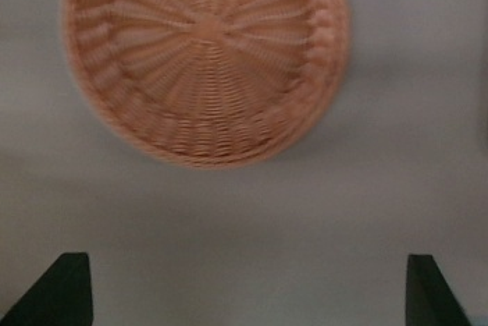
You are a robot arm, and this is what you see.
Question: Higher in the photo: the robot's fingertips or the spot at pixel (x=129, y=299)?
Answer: the robot's fingertips

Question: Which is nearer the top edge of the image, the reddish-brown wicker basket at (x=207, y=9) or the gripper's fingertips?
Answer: the reddish-brown wicker basket at (x=207, y=9)

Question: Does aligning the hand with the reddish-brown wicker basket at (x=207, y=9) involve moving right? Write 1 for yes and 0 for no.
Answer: 0

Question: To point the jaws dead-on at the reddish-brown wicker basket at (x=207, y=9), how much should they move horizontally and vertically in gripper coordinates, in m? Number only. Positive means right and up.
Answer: (-0.077, 0.068)

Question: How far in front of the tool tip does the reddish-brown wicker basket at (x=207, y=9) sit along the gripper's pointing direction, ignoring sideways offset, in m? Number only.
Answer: 0.435

